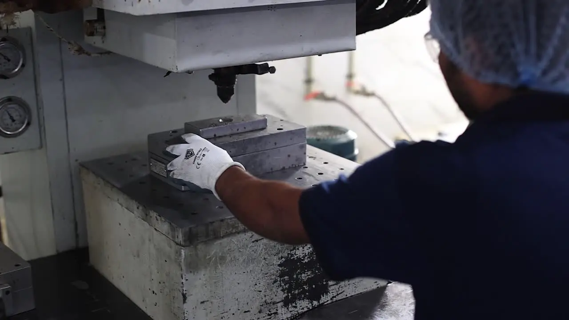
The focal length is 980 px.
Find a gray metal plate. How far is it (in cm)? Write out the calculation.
Position in the image: (199, 207)
Endpoints: (88, 170), (354, 168)
Apparent size = √((354 - 88)² + (170 - 168)²) = 266 px
Actual size ≈ 56.9 cm
Depth = focal length · actual size / apparent size = 980 · 56.9 / 266 = 209.6 cm
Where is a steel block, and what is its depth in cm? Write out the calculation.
Position in the image: (226, 125)
Endpoints: (184, 130), (266, 121)
Apparent size = √((266 - 184)² + (130 - 121)²) = 82 px
Actual size ≈ 18.5 cm
Depth = focal length · actual size / apparent size = 980 · 18.5 / 82 = 221.1 cm
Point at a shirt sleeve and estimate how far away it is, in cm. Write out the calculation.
Position in the image: (382, 214)
Endpoints: (318, 258), (455, 162)
Apparent size = √((455 - 318)² + (258 - 162)²) = 167 px
Actual size ≈ 27.2 cm
Depth = focal length · actual size / apparent size = 980 · 27.2 / 167 = 159.6 cm
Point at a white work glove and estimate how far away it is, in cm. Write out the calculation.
Position in the image: (199, 162)
Endpoints: (166, 150), (244, 169)
Apparent size = √((244 - 166)² + (169 - 150)²) = 80 px
Actual size ≈ 16.2 cm
Depth = focal length · actual size / apparent size = 980 · 16.2 / 80 = 198.4 cm
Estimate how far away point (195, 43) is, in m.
1.89
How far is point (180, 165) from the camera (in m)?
2.04
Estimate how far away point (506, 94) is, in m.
1.59
